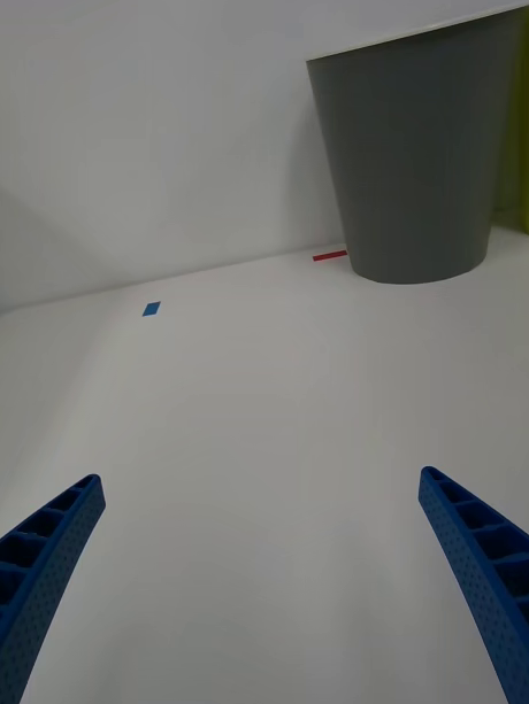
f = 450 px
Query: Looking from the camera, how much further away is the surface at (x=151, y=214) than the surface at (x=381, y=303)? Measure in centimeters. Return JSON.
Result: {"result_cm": 15.6}
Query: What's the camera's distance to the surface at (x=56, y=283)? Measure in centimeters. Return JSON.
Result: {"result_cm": 68.2}
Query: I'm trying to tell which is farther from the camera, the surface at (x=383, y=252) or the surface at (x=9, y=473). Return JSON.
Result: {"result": "surface at (x=383, y=252)"}
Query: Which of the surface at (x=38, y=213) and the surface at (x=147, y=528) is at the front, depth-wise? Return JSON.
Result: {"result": "surface at (x=147, y=528)"}
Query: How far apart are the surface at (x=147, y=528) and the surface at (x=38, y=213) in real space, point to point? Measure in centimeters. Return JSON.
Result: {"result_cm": 51.8}
